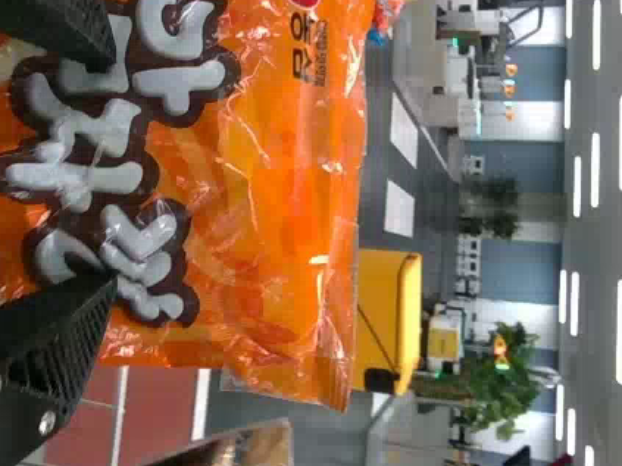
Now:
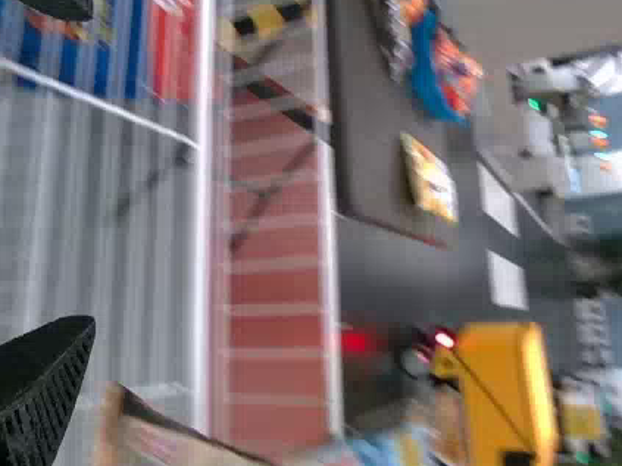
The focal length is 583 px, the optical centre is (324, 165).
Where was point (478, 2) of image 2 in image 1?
out of view
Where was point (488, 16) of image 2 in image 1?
out of view
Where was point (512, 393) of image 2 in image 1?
[386, 316]
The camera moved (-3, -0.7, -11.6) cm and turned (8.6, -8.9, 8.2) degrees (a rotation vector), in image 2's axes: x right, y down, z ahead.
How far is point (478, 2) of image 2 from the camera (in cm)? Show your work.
Match in image 1: out of view, so can't triangulate
Depth ≈ 186.2 cm
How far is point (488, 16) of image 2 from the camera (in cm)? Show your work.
Match in image 1: out of view, so can't triangulate
Depth ≈ 193.6 cm
